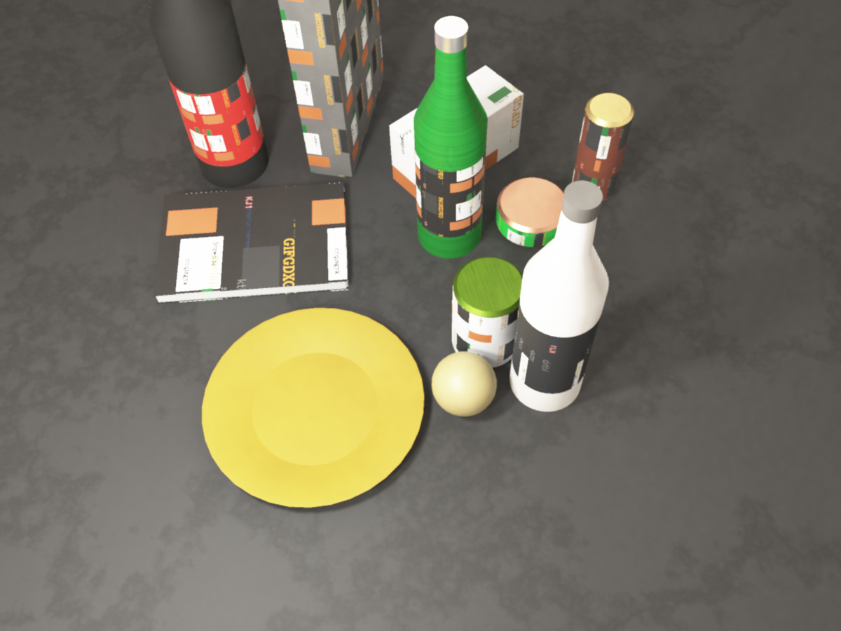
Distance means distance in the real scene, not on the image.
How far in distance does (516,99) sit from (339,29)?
9.22 inches

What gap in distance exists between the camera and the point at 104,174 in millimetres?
1102

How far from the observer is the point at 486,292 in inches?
33.76

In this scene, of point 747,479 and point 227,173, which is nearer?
point 747,479

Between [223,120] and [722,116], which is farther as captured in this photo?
[722,116]

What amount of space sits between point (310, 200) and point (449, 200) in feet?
0.671

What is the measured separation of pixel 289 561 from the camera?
828 millimetres

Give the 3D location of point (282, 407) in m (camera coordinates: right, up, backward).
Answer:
(-0.145, -0.097, -0.912)

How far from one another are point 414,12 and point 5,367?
0.738 m

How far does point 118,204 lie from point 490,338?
0.515 m

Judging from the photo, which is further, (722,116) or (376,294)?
(722,116)

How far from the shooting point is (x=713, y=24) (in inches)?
48.48

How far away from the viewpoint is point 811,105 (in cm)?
114.0

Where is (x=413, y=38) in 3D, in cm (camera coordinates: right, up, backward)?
(-1.0, 39.3, -122.9)

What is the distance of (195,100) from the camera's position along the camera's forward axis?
0.963m

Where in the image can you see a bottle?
(560, 306)

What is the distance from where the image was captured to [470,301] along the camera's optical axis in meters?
0.852

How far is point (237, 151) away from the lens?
1.036 meters
